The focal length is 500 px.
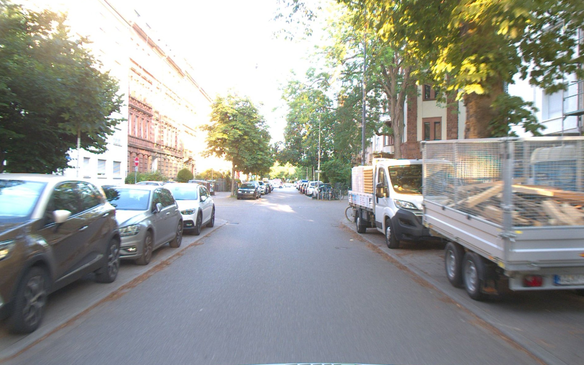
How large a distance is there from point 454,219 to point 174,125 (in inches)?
2334

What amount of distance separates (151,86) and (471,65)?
160ft

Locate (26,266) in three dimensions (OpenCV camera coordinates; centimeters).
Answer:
(-257, 77, 486)

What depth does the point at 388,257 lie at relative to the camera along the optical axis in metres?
10.7

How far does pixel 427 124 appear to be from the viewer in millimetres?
55797

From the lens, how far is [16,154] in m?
15.2

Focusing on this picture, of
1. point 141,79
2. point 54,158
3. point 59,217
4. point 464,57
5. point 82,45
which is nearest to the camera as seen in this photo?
point 59,217

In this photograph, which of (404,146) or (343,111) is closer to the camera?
(343,111)

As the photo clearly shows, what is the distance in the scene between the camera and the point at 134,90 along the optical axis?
1885 inches

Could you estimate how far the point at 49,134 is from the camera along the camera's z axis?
607 inches

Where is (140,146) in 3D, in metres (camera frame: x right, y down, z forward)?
(-15.14, -3.48, 49.94)

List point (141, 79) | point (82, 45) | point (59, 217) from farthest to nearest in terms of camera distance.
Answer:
point (141, 79)
point (82, 45)
point (59, 217)

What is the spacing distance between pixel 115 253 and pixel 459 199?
5123 millimetres

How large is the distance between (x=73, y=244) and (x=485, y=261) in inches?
206

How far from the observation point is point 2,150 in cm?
1474

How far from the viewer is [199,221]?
14952 mm

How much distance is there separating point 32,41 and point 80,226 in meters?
6.20

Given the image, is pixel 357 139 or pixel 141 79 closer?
pixel 357 139

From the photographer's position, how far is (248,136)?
46721 mm

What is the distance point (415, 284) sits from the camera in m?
7.82

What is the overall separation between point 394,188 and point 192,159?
2512 inches

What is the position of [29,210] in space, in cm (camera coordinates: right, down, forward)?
(-314, 32, 599)

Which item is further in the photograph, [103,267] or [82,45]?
[82,45]
